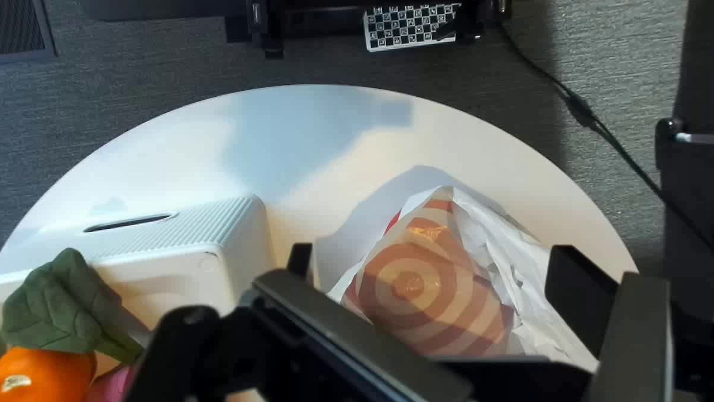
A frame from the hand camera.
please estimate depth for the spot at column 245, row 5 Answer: Estimated at 43.7 cm.
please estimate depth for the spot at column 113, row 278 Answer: Estimated at 39.9 cm.
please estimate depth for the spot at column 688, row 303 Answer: Estimated at 145.6 cm.
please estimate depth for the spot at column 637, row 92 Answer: Estimated at 127.9 cm.
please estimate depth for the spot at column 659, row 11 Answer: Estimated at 122.9 cm.
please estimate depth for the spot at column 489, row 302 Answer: Estimated at 51.5 cm.
